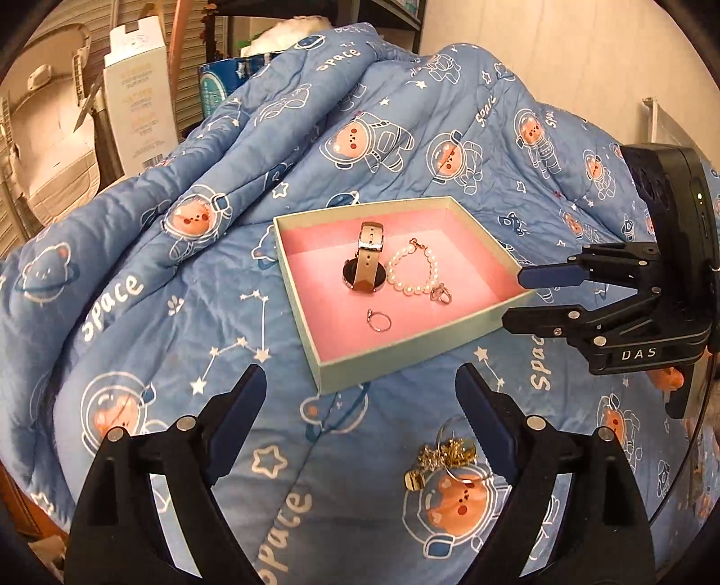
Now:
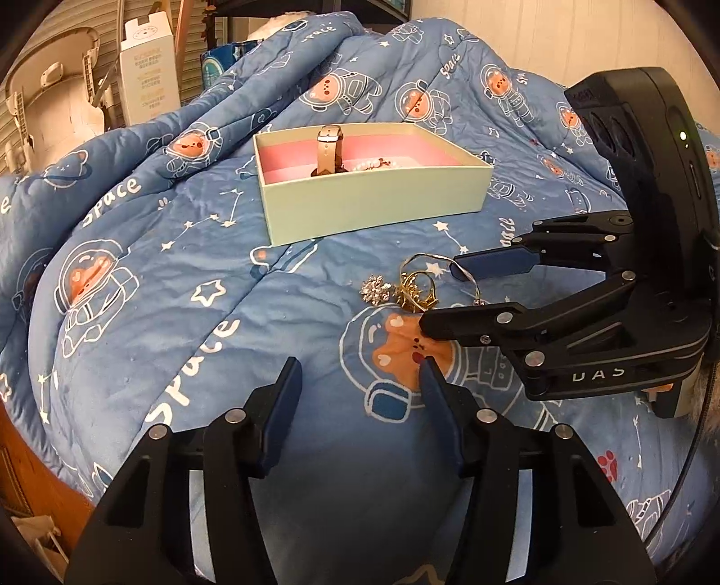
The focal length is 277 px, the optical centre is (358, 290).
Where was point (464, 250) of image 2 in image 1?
[501, 384]
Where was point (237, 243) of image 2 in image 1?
[282, 393]
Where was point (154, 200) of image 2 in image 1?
[162, 303]
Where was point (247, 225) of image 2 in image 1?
[285, 362]
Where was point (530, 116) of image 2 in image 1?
[558, 168]
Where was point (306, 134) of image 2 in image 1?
[336, 216]
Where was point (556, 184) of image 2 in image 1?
hidden
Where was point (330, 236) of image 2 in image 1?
[377, 381]
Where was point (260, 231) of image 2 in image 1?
[302, 372]
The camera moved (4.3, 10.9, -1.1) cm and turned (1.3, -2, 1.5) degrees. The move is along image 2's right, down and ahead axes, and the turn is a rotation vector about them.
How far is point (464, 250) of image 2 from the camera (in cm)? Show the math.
Match in image 1: (501, 384)
Lens distortion: too large to triangulate
Depth: about 20.1 cm
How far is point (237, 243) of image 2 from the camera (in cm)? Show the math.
Match in image 1: (282, 393)
Lens distortion: too large to triangulate
Depth: about 18.6 cm
